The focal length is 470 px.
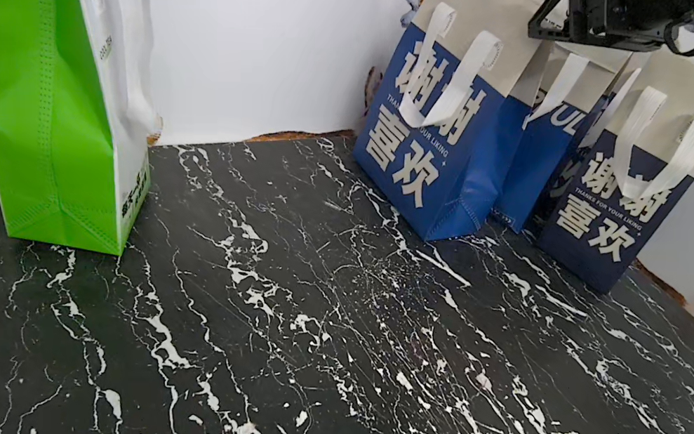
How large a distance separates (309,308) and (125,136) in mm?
222

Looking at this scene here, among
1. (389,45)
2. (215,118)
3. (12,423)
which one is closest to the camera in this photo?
(12,423)

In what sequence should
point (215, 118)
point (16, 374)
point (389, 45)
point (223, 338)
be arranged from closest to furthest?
point (16, 374) < point (223, 338) < point (215, 118) < point (389, 45)

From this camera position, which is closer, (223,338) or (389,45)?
(223,338)

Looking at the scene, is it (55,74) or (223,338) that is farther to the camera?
(223,338)

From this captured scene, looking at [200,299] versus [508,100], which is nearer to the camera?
[200,299]

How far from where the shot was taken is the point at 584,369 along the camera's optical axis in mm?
527

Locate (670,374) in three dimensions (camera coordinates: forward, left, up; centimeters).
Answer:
(56.5, -41.1, -18.8)

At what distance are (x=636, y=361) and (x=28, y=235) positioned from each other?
68.4cm

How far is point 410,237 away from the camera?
0.624 metres

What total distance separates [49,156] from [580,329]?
1.957 feet

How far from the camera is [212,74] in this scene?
0.648 m

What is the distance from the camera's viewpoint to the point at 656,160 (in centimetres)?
57.2

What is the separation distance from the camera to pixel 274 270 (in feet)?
1.670

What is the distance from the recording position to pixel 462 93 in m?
0.564

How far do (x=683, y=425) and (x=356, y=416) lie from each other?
0.397 m

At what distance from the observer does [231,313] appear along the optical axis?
44.7cm

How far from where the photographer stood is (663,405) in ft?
1.701

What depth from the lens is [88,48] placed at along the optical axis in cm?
35.2

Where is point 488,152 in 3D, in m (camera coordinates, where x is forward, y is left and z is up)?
(0.581, -0.172, 0.070)

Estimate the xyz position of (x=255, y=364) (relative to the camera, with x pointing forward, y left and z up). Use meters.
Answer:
(0.412, 0.082, -0.125)

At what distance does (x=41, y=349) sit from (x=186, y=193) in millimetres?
235

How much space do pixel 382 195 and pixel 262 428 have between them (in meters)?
0.387
